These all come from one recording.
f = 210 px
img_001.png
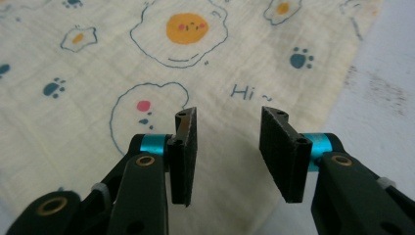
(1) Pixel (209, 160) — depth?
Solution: about 0.113 m
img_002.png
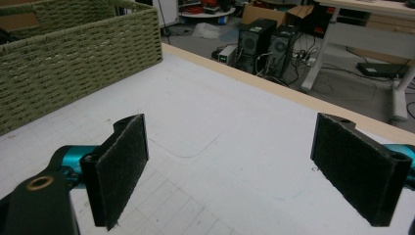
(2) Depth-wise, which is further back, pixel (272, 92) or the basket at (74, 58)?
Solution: pixel (272, 92)
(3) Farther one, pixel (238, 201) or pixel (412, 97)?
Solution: pixel (412, 97)
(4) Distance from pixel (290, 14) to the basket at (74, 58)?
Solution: about 2.446 m
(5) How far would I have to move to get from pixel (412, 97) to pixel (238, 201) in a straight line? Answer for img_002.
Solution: about 2.023 m
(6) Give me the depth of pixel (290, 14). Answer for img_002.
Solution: about 2.284 m
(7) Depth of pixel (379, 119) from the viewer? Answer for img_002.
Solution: about 1.394 m
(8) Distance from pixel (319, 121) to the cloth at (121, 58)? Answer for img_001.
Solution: about 0.137 m
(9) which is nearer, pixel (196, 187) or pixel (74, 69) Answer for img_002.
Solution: pixel (196, 187)
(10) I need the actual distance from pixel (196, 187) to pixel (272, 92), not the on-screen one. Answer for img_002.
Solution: about 0.282 m
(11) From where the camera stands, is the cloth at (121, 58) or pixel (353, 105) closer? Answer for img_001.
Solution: pixel (353, 105)
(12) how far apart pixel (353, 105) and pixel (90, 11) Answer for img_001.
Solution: about 0.213 m
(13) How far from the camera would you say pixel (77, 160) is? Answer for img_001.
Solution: about 0.116 m
